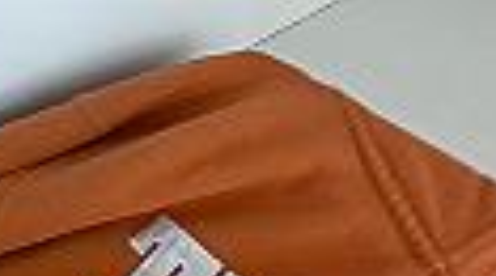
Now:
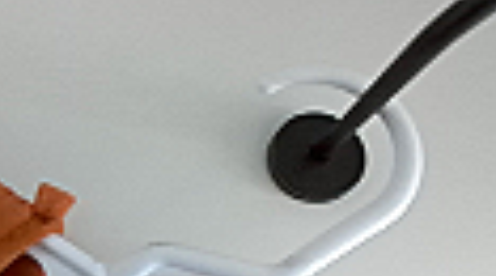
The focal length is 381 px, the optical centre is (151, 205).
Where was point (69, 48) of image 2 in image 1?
[458, 63]
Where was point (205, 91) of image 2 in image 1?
out of view
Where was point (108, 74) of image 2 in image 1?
[494, 87]
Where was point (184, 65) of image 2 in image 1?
out of view
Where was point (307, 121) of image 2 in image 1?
out of view
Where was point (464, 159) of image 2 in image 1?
out of view
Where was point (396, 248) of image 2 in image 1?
out of view
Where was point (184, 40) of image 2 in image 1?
out of view
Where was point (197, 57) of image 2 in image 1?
out of view
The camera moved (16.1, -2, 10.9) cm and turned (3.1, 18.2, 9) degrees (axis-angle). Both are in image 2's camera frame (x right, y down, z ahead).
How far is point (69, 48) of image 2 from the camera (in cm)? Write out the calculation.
Match in image 1: (458, 63)
Lens distortion: small
With the camera's turn undone = (458, 63) rotated by (-3.1, -18.2, -9) degrees = (273, 77)
Shift in x = 273 - 69 = 204 px
Pixels from centre = 273 - 151 = 122 px
Depth = (focal length * move right - pixels from centre * move ahead) / shift = (381 * 16.1 - 122 * 10.9) / 204 = (6134.1 - 1329.8) / 204 = 4804.3 / 204 = 23.6 cm
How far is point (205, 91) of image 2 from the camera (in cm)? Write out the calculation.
Match in image 1: out of view, so can't triangulate
Depth: about 22.7 cm
